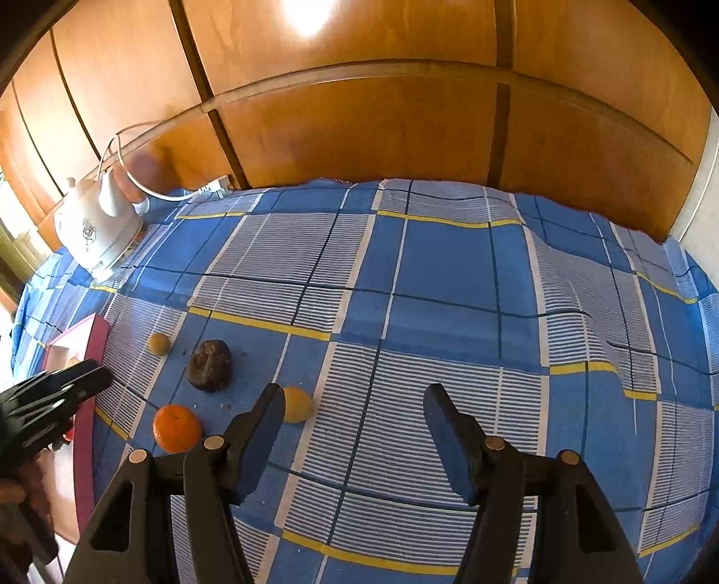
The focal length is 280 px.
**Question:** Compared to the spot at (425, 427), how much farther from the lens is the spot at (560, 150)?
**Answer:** From the camera, the spot at (560, 150) is more distant than the spot at (425, 427) by 5.8 centimeters.

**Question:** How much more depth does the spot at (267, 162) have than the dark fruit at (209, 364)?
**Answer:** The camera's distance to the spot at (267, 162) is greater than its distance to the dark fruit at (209, 364) by 16.2 centimeters.

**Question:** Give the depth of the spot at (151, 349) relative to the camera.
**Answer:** Judging by eye, the spot at (151, 349) is 22.2 centimeters from the camera.

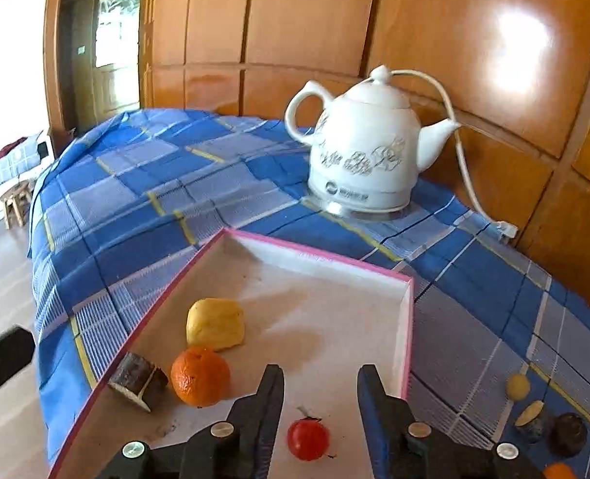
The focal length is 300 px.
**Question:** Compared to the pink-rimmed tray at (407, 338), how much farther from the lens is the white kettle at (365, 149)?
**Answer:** From the camera, the white kettle at (365, 149) is more distant than the pink-rimmed tray at (407, 338) by 13.8 centimeters.

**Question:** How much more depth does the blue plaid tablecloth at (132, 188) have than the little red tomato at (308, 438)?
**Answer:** The camera's distance to the blue plaid tablecloth at (132, 188) is greater than its distance to the little red tomato at (308, 438) by 29.6 centimeters.

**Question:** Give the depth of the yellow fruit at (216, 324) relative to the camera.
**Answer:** Judging by eye, the yellow fruit at (216, 324) is 20.1 centimeters from the camera.

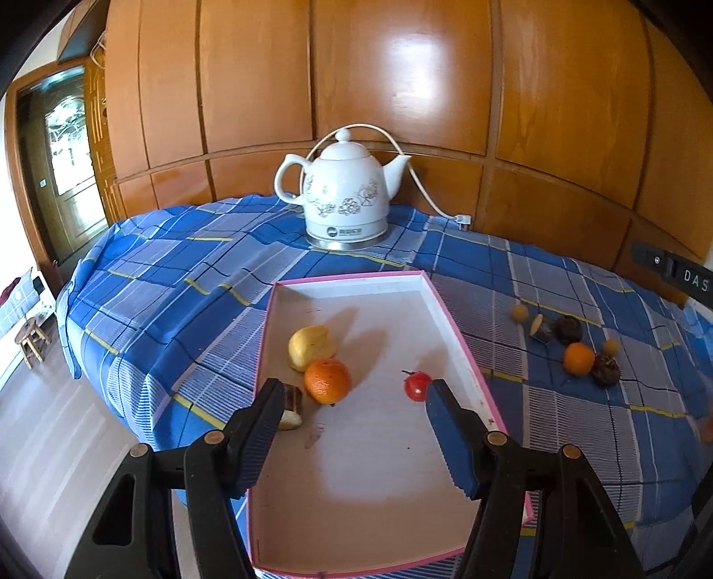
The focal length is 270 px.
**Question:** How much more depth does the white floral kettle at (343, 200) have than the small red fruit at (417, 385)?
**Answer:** The camera's distance to the white floral kettle at (343, 200) is greater than its distance to the small red fruit at (417, 385) by 17.6 centimeters.

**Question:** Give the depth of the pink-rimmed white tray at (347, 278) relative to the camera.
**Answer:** Judging by eye, the pink-rimmed white tray at (347, 278) is 33.0 centimeters from the camera.

